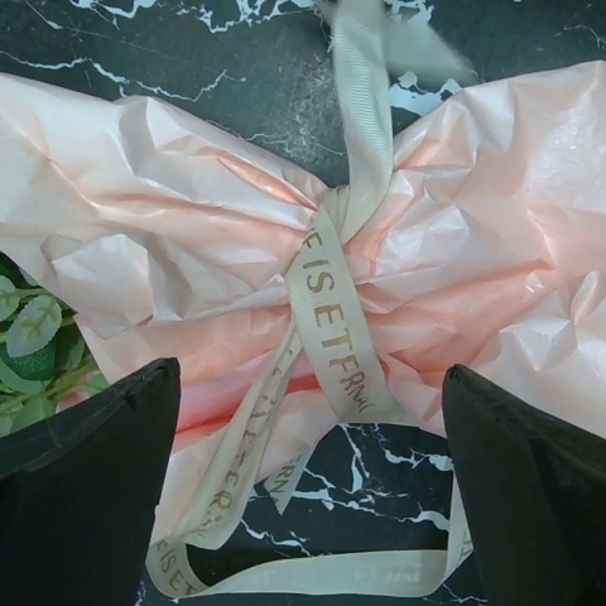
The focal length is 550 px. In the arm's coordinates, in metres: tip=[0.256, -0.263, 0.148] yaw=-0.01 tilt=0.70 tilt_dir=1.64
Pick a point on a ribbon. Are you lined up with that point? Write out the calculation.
Ribbon: pixel (410, 44)
Spot straight below the gripper: (318, 337)
Offset right in the picture ≈ 0.037 m
Offset up in the picture ≈ 0.118 m
Picture right, in the arm's axes = (cos(yaw), sin(yaw)) = (cos(-0.01), sin(-0.01)) = (1.000, -0.010)
Picture up, in the arm's axes = (-sin(yaw), cos(yaw)) = (0.010, 1.000)
Move = offset right · picture right + offset up · picture up = 0.037 · (1.000, -0.010) + 0.118 · (0.010, 1.000) = (0.038, 0.118) m
New position = tip + move = (0.256, -0.263) + (0.038, 0.118) = (0.294, -0.145) m
Distance to move = √(0.038² + 0.118²) = 0.124 m
Lined up (within 0.02 m)? 0.124 ≥ 0.02, so no
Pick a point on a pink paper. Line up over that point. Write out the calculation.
Pink paper: pixel (552, 253)
Spot straight below the gripper: (318, 337)
Offset right in the picture ≈ 0.094 m
Offset up in the picture ≈ 0.026 m
Picture right, in the arm's axes = (cos(yaw), sin(yaw)) = (cos(-0.01), sin(-0.01)) = (1.000, -0.010)
Picture up, in the arm's axes = (-sin(yaw), cos(yaw)) = (0.010, 1.000)
Move = offset right · picture right + offset up · picture up = 0.094 · (1.000, -0.010) + 0.026 · (0.010, 1.000) = (0.094, 0.025) m
New position = tip + move = (0.256, -0.263) + (0.094, 0.025) = (0.350, -0.238) m
Distance to move = √(0.094² + 0.025²) = 0.097 m
Lined up before the move (within 0.02 m)? 0.097 ≥ 0.02, so no
